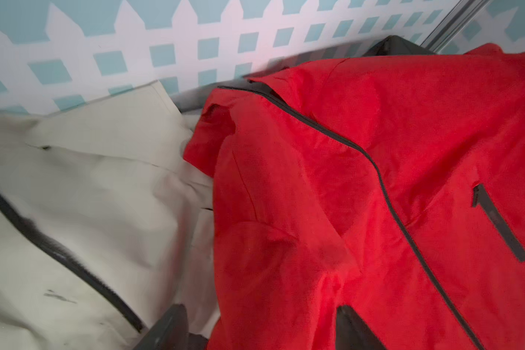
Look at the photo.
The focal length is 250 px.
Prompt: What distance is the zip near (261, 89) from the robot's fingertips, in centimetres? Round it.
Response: 29 cm, roughly.

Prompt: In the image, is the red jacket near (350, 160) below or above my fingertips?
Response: In the image, the red jacket near (350, 160) is above the fingertips.

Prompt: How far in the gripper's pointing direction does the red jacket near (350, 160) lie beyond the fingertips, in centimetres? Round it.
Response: 22 cm or so.

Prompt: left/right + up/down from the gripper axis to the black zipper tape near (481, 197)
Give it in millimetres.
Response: It's 288 mm right and 76 mm down.

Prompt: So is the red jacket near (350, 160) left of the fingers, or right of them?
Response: Right, that's it.

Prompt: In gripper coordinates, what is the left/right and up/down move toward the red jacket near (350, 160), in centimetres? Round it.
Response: Shift 11 cm right and 3 cm down.

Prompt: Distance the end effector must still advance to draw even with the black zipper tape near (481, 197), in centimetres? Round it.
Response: 21 cm or so.

